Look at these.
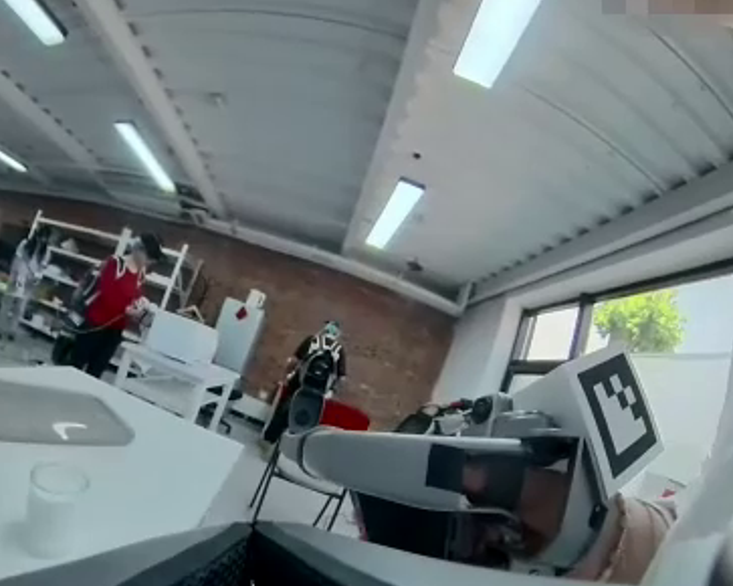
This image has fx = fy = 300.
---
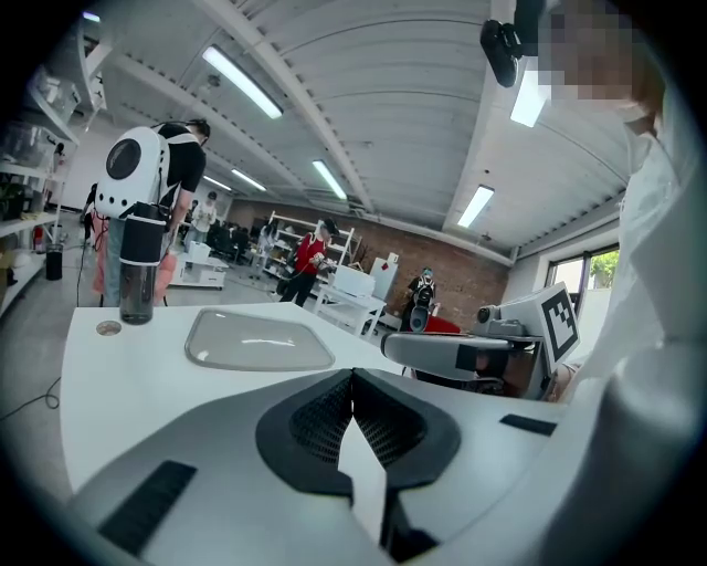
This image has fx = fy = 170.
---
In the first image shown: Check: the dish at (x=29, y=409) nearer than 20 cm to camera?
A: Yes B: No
B
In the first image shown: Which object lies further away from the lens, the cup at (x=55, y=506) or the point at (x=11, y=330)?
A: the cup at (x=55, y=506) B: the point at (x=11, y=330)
B
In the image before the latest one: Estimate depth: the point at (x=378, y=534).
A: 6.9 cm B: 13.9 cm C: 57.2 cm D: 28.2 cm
B
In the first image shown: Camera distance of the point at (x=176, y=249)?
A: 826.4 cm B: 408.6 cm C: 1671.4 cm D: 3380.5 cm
B
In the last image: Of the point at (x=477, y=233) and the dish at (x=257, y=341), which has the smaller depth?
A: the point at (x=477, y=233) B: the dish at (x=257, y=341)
B
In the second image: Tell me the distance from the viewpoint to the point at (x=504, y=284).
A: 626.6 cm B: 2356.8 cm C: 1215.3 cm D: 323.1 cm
D
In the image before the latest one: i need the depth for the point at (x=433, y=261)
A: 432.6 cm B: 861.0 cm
A
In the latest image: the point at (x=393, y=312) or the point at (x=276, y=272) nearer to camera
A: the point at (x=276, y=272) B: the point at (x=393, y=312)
B
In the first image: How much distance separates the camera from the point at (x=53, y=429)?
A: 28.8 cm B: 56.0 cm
A
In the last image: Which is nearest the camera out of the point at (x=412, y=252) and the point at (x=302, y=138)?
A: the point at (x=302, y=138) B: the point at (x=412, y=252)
A
